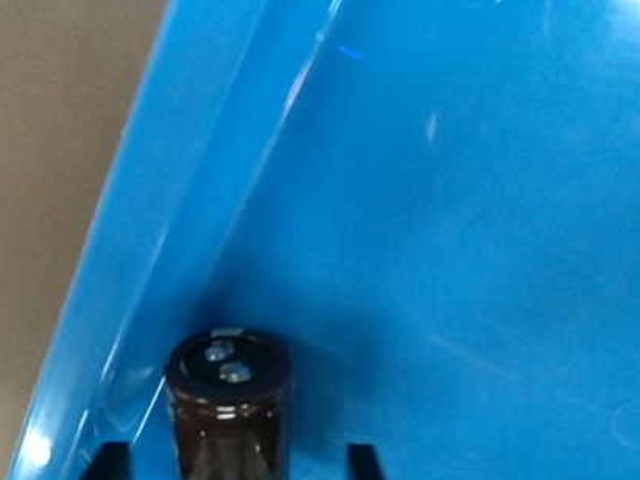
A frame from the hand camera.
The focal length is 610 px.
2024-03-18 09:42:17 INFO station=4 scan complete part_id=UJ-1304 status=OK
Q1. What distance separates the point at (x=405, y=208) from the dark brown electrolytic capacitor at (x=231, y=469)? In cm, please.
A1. 6.8 centimeters

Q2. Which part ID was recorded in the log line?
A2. The recorded part ID is UJ-1304.

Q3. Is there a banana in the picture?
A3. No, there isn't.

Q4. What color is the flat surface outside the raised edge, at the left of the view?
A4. It is a plain brown or tan surface.

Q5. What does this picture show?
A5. A dark brown cylindrical part with two metal terminals on top stands near the sloping side of a shiny blue plastic tray, with dark gripper tips at the bottom edge.

